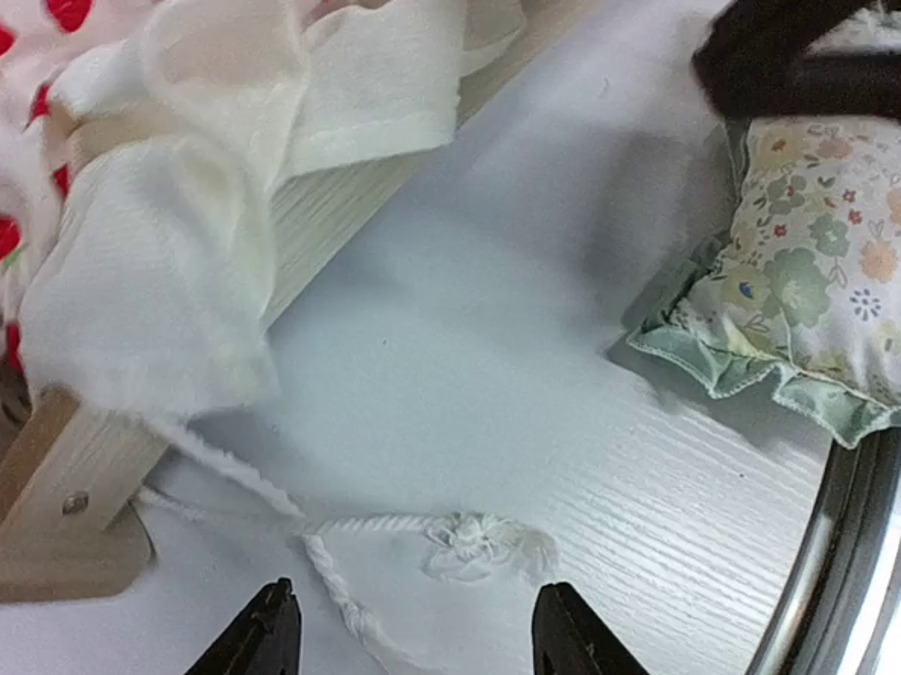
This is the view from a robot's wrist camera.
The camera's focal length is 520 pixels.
Of two statements, 'the pillow @ x=833, y=280 is left of the centre' and 'the pillow @ x=833, y=280 is right of the centre', which is false, the first or the second? Format: JSON
Answer: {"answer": "the first"}
Which side of the gripper, left or right, faces away from the metal rail @ x=847, y=569 in the camera image? Format: JSON
Answer: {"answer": "left"}
To line up the gripper with the metal rail @ x=847, y=569, which way, right or left, should the metal rail @ x=847, y=569 be moved in the camera's view? Format: JSON
Answer: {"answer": "left"}
